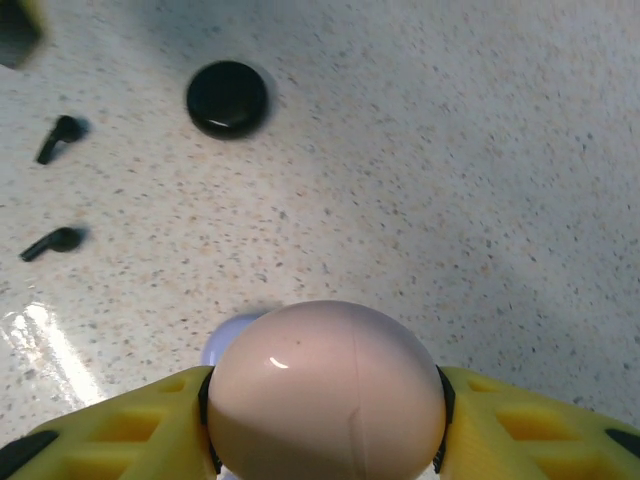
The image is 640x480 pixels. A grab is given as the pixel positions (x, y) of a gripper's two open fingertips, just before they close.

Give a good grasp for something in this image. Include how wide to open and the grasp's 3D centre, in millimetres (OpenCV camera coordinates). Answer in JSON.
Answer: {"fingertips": [[172, 122], [284, 94]], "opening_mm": 70, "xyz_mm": [-57, -83, 239]}

